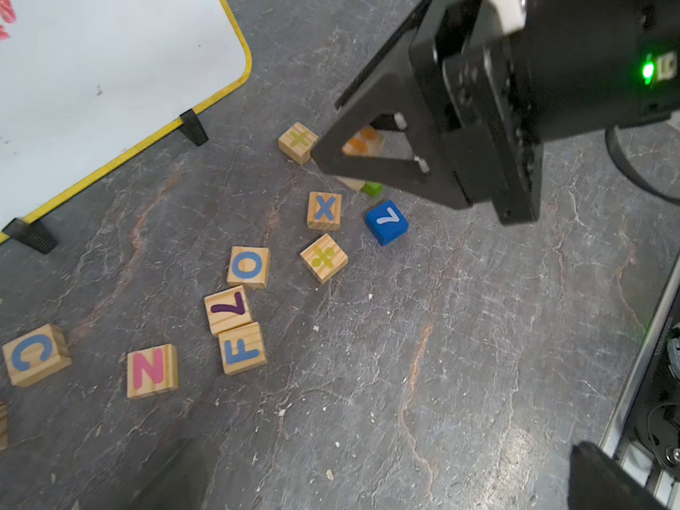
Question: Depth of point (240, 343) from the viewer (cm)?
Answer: 29.9 centimeters

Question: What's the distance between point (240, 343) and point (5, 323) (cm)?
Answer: 17.7 centimeters

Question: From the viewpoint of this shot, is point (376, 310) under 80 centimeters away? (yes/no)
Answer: yes

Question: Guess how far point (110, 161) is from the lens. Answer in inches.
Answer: 13.6 inches

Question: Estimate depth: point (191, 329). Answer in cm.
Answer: 31.7 centimeters

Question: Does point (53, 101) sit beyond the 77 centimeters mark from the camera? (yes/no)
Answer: no

